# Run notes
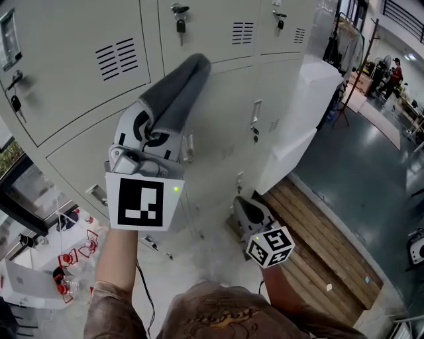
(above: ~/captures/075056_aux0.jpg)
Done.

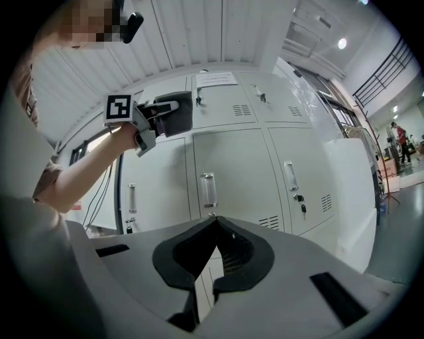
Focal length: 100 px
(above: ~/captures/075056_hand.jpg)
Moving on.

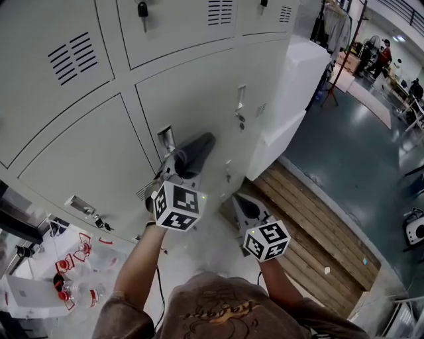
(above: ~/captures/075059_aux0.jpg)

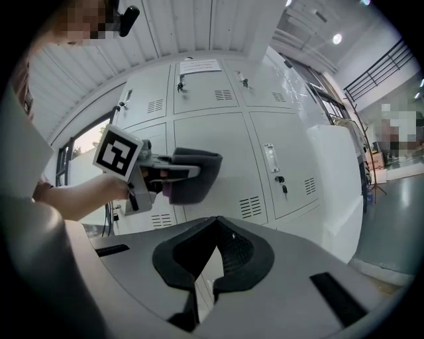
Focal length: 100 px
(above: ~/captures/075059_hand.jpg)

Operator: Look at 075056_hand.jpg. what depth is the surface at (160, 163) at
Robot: ~32.5 centimeters
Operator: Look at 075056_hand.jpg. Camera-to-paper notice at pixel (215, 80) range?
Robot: ~43.3 centimeters
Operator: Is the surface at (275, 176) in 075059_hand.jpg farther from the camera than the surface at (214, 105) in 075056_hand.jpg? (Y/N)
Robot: N
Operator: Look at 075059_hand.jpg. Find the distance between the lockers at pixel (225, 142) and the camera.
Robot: ~32.9 centimeters
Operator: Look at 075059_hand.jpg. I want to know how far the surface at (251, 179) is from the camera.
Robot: ~31.4 centimeters
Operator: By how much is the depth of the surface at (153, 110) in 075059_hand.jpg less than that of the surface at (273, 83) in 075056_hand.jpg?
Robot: 10.3 centimeters
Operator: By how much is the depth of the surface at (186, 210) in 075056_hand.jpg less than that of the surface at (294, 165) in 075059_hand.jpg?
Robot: 4.7 centimeters
